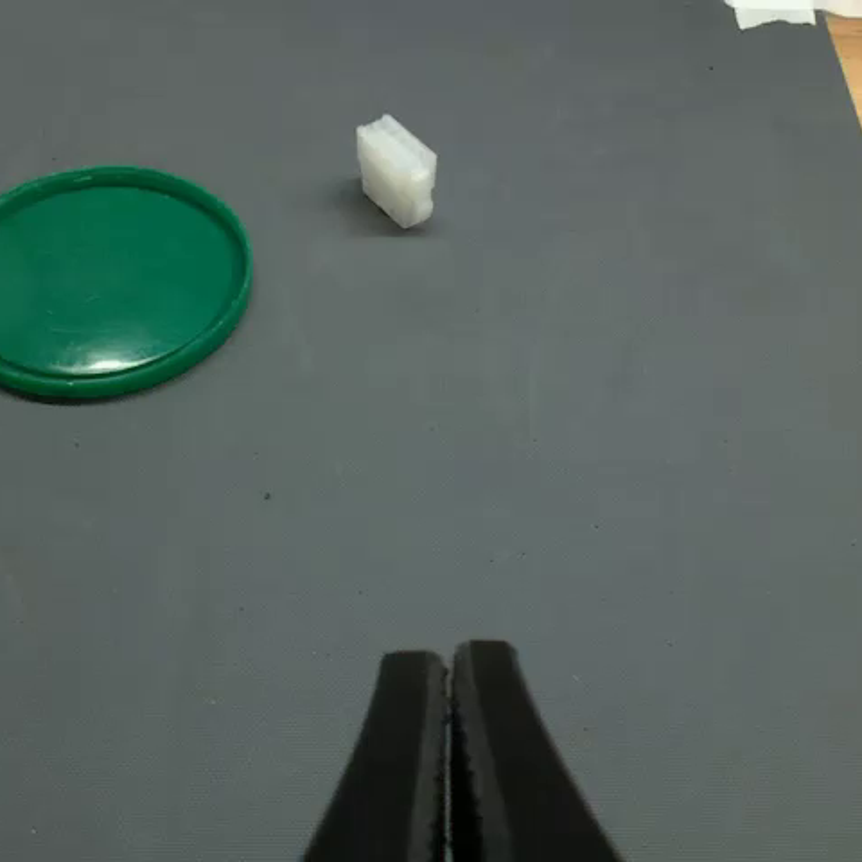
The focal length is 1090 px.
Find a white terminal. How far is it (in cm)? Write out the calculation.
Pixel: (397, 173)
Endpoints: (356, 133), (434, 205)
Apparent size = √((434 - 356)² + (205 - 133)²) = 106 px
True size ≈ 3.3 cm
Depth = focal length · true size / apparent size = 1090 · 3.3 / 106 = 33.9 cm
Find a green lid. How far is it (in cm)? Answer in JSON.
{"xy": [94, 279], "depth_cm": 31.8}
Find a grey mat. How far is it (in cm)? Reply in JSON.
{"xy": [631, 451], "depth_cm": 29.0}
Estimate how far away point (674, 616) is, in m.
0.261
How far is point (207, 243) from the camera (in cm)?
32.9
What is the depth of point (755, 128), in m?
0.374
